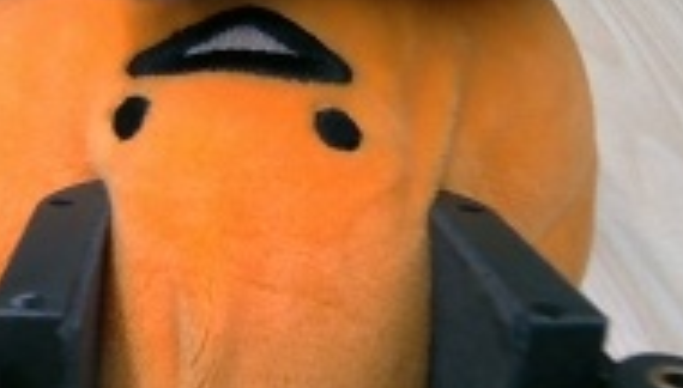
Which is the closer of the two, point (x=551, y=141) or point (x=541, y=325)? point (x=541, y=325)
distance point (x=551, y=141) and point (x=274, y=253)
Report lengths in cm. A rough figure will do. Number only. 5
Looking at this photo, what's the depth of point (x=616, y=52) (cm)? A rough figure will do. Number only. 26
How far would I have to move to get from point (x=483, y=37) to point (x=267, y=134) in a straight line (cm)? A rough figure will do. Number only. 4
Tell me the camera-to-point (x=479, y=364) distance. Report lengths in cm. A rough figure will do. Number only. 8
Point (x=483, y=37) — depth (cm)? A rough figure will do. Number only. 11
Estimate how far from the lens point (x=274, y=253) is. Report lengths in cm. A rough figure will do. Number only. 8
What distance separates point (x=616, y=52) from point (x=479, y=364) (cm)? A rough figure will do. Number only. 20
